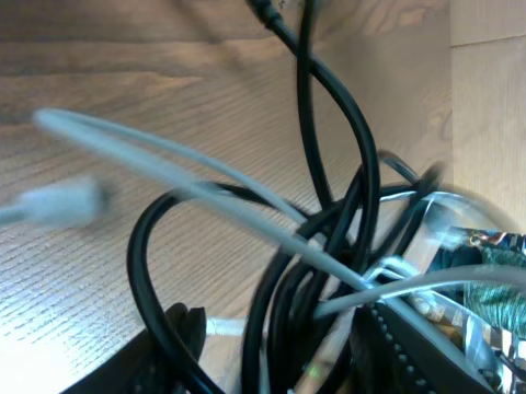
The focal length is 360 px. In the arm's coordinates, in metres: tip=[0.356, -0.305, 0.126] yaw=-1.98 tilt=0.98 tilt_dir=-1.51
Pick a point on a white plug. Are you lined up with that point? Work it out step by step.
White plug: pixel (60, 206)
Spot straight below the gripper: (63, 251)
Error right in the image ≈ 0.000 m
Error up in the image ≈ 0.023 m
Image right, in the arm's axes = (cos(yaw), sin(yaw)) = (cos(-1.98), sin(-1.98)) = (-0.398, -0.917)
Image up, in the arm's axes = (-sin(yaw), cos(yaw)) = (0.917, -0.398)
Move = error right × image right + error up × image up = 0.000 × (-0.398, -0.917) + 0.023 × (0.917, -0.398) = (0.021, -0.009) m
New position = tip + move = (0.356, -0.305) + (0.021, -0.009) = (0.377, -0.314) m
Length of the move = √(0.021² + (-0.009)²) = 0.023 m
Lined up (within 0.02 m)? 0.023 ≥ 0.02, so no
